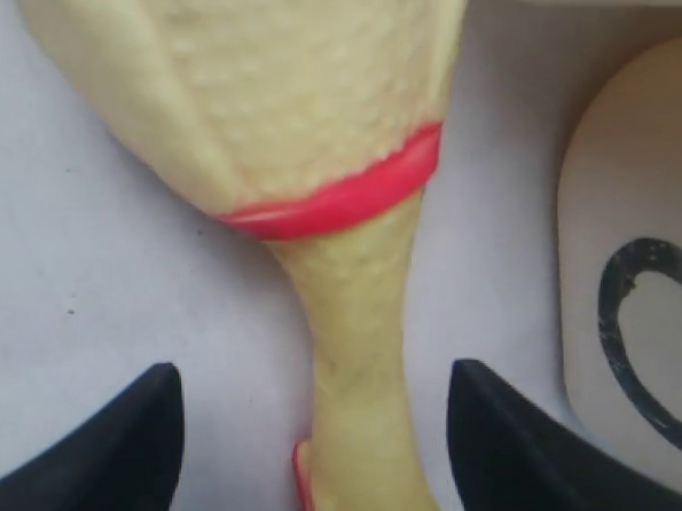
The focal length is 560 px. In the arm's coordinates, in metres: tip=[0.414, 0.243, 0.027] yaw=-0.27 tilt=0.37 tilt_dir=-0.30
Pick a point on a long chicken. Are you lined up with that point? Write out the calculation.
Long chicken: pixel (330, 138)
Where the gripper would land: (254, 306)
Gap right in the image ~ -0.001 m
Gap up in the image ~ 0.057 m
Image right, in the arm's axes = (cos(yaw), sin(yaw)) = (cos(-0.27), sin(-0.27)) = (0.964, -0.267)
Image up, in the arm's axes = (-sin(yaw), cos(yaw)) = (0.267, 0.964)
Move = gap right * image right + gap up * image up = -0.001 * (0.964, -0.267) + 0.057 * (0.267, 0.964) = (0.014, 0.055) m
Target = tip + move = (0.414, 0.243) + (0.014, 0.055) = (0.428, 0.298) m
Length of the move = sqrt(0.014**2 + 0.055**2) = 0.057 m
Lined up (within 0.02 m)? 0.057 >= 0.02, so no
